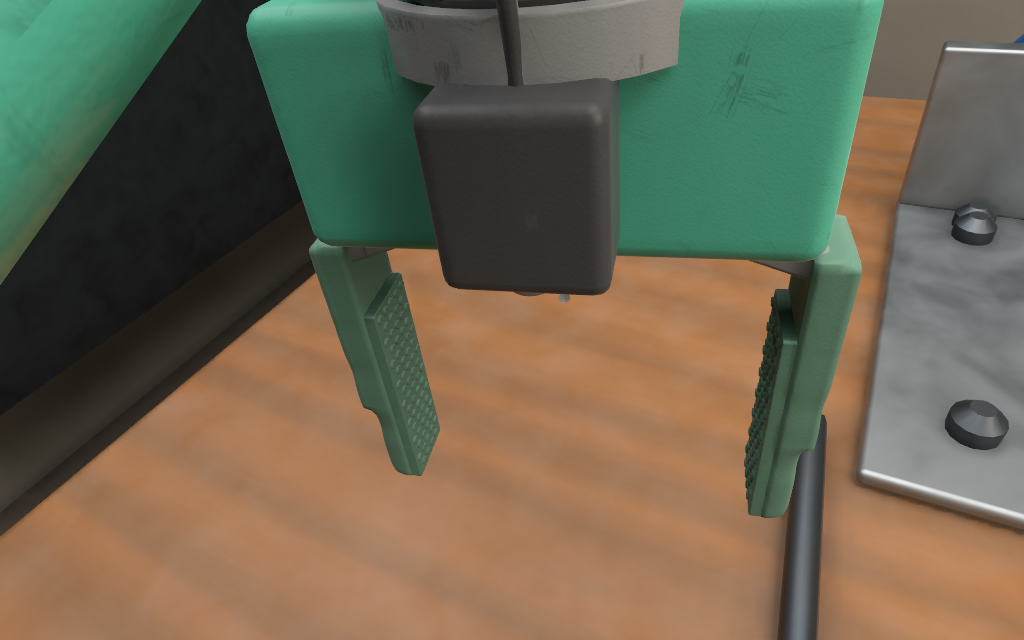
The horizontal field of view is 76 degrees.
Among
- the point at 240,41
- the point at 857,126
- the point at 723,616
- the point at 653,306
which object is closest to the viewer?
the point at 723,616

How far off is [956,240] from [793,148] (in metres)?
0.453

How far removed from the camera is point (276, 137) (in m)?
1.408

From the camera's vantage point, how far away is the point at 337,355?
46.2cm

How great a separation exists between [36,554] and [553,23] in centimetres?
40.6

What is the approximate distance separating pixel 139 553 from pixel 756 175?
36.8cm

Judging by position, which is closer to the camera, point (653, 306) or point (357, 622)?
point (357, 622)

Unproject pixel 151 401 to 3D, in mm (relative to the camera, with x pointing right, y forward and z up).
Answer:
(-848, 1556, -192)

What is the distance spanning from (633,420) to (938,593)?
164mm

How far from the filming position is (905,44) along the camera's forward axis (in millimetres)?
1486

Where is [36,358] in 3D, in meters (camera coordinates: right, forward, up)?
(-0.770, 1.071, -0.062)

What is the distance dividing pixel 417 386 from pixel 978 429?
291 mm

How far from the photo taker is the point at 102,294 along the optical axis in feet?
3.758

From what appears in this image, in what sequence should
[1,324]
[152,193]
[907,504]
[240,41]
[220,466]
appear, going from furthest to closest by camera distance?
[240,41] > [152,193] > [1,324] > [220,466] > [907,504]

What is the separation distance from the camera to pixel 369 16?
0.387ft

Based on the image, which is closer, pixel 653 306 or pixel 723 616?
pixel 723 616

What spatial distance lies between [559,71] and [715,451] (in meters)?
0.302

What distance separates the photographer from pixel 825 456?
34.5 cm

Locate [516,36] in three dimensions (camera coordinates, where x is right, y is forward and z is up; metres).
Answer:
(0.001, 0.102, 0.044)

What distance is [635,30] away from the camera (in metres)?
0.104

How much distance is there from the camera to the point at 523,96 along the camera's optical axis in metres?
0.103

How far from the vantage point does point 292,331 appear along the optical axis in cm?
48.9
